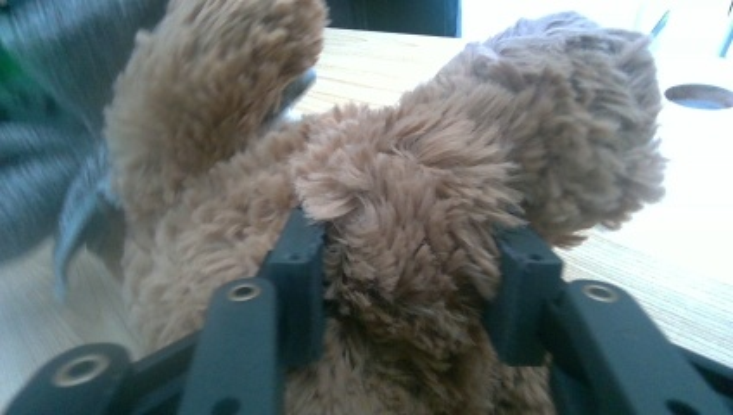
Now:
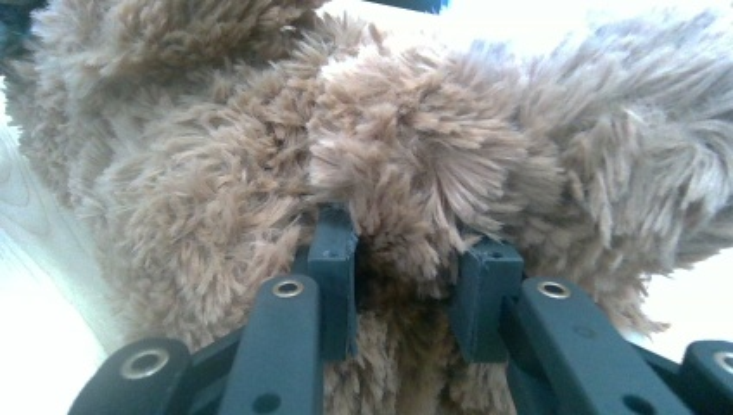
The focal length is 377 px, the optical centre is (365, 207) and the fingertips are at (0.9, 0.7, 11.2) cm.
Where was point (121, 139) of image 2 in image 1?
[160, 248]
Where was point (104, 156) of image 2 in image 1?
[148, 266]
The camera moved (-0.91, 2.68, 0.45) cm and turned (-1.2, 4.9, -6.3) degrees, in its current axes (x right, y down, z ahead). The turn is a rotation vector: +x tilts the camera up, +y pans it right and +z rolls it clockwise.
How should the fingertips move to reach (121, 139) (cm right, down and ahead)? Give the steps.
Match in image 1: (160, 248)
Lens distortion: small
Corrected for the turn = (160, 248) rotated by (1.2, -4.9, 6.3) degrees = (113, 216)
Shift in y = 216 - 139 = 77 px
Pixels from centre = 216 - 207 = 9 px
Depth = (focal length · move down - pixels from centre · move ahead) / shift = (377 · 2.68 - 9 · 0.45) / 77 = (1010.36 - 4.05) / 77 = 1006.31 / 77 = 13.1 cm
Right of the camera = (x - centre x) · depth / focal length = (121 - 365) · 13.1 / 377 = -8.5 cm
Down from the camera = (y - centre y) · depth / focal length = (139 - 207) · 13.1 / 377 = -2.4 cm
Offset = (right, down, depth) - fingertips = (-8.5, -2.4, 13.1) - (0.9, 0.7, 11.2) = (-9.4, -3.1, 1.9) cm
Between the fingers? no
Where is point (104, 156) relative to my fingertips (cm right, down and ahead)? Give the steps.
Match in image 1: (148, 266)
Lens distortion: small
Corrected for the turn = (148, 266) rotated by (1.2, -4.9, 6.3) degrees = (98, 234)
Shift in y = 234 - 156 = 78 px
Pixels from centre = 234 - 207 = 27 px
Depth = (focal length · move down - pixels from centre · move ahead) / shift = (377 · 2.68 - 27 · 0.45) / 78 = (1010.36 - 12.15) / 78 = 998.21 / 78 = 12.8 cm
Right of the camera = (x - centre x) · depth / focal length = (104 - 365) · 12.8 / 377 = -8.9 cm
Down from the camera = (y - centre y) · depth / focal length = (156 - 207) · 12.8 / 377 = -1.7 cm
Offset = (right, down, depth) - fingertips = (-8.9, -1.7, 12.8) - (0.9, 0.7, 11.2) = (-9.8, -2.4, 1.6) cm
Between the fingers? no
